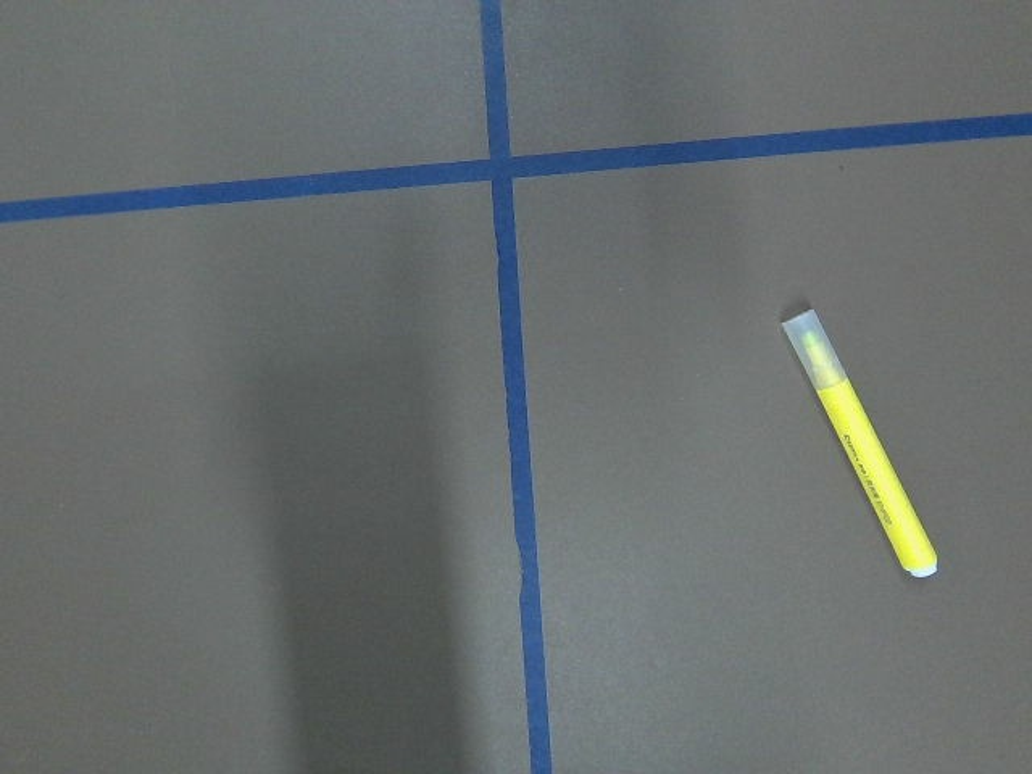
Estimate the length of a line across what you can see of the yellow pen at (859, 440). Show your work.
True span ≈ 13.5 cm
Endpoints: (797, 316), (926, 575)
Apparent span = √((926 - 797)² + (575 - 316)²) = 289 px
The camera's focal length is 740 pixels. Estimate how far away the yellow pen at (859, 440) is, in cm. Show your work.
Distance = focal length × true span / apparent span = 740 × 13.5 / 289 = 34.6 cm
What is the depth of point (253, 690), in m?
0.37
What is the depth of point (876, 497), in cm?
34.8
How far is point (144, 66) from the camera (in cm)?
36.8
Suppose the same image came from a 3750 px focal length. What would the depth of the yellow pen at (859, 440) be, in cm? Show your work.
Distance = focal length × true span / apparent span = 3750 × 13.5 / 289 = 175.2 cm
